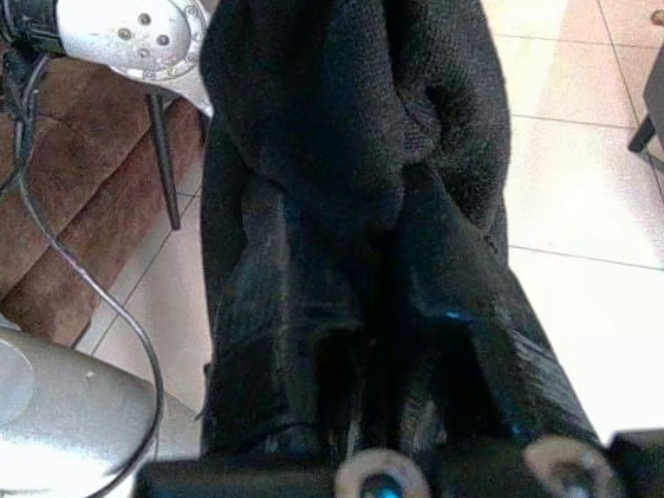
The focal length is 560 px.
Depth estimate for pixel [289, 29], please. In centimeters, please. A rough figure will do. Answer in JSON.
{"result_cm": 7}
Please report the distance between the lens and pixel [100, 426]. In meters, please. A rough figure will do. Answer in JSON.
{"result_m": 0.30}
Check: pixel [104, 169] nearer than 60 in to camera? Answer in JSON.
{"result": true}
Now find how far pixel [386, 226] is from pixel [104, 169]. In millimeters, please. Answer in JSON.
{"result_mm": 969}
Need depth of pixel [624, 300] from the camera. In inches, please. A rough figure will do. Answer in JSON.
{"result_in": 41}
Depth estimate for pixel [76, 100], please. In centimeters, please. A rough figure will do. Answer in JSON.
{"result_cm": 89}
